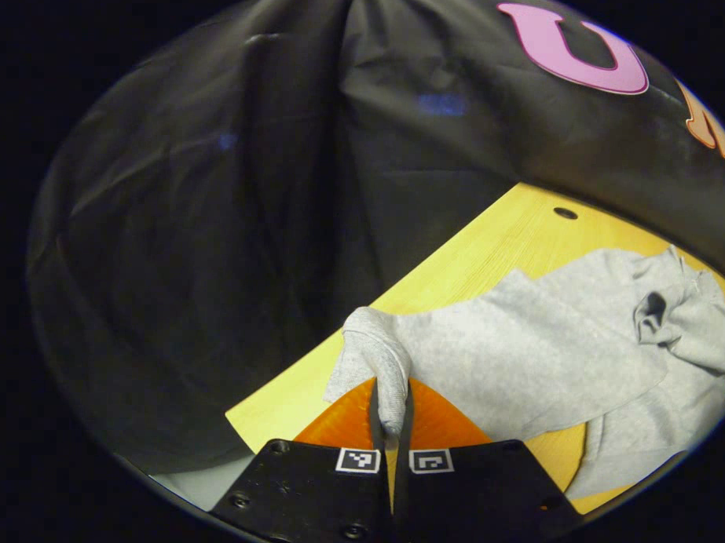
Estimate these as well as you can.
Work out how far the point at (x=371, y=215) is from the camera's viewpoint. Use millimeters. approx. 649 millimeters
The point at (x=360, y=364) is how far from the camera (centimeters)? approx. 16.0 centimeters
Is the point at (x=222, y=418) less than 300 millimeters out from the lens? no
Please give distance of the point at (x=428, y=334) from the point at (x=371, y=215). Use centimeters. approx. 50.6 centimeters
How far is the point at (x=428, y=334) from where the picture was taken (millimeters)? approx. 199 millimeters
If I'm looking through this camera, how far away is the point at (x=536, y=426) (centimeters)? approx. 11.3 centimeters
